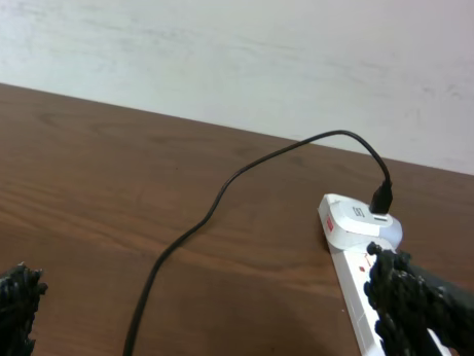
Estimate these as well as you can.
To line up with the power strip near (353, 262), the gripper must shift right.
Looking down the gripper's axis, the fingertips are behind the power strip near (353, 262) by 7.1 inches.
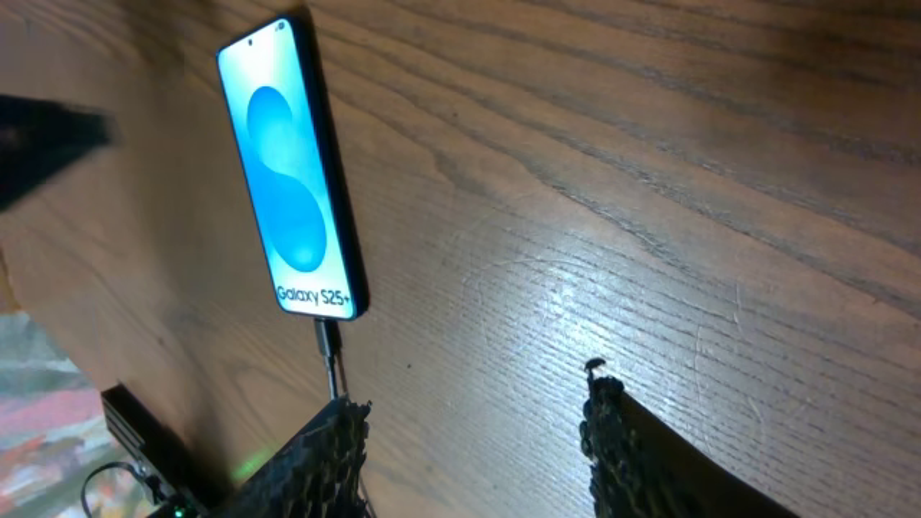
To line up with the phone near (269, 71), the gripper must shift left.
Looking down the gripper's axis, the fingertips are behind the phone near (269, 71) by 7.1 inches.
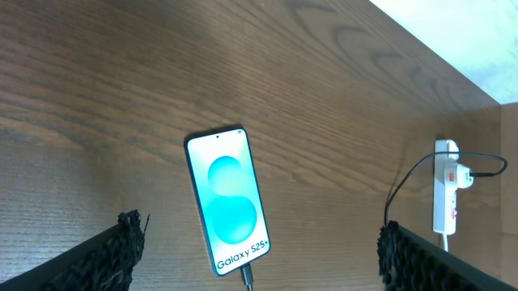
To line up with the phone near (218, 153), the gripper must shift left.
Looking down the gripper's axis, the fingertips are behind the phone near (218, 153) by 7.4 inches.
